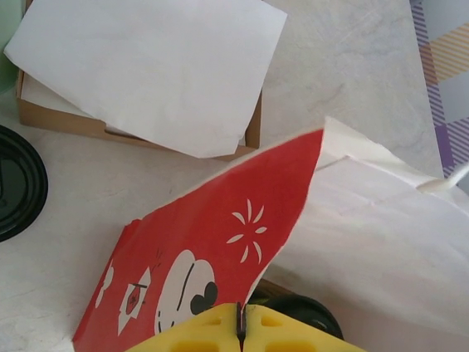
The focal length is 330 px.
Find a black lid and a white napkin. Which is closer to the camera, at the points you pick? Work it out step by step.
Black lid: pixel (13, 178), depth ≈ 25.1 cm
White napkin: pixel (172, 70), depth ≈ 30.2 cm
Comparison: 25.1 < 30.2
Closer: black lid
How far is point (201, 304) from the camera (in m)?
0.114
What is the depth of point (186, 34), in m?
0.315
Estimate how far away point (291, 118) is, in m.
0.431
